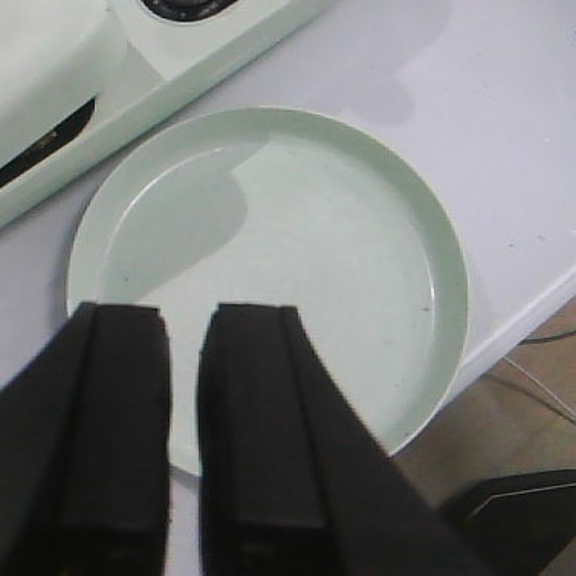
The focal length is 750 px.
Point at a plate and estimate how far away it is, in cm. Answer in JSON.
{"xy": [249, 205], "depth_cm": 38.1}
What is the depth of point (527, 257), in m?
0.368
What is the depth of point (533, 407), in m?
1.126
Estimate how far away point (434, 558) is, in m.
0.066
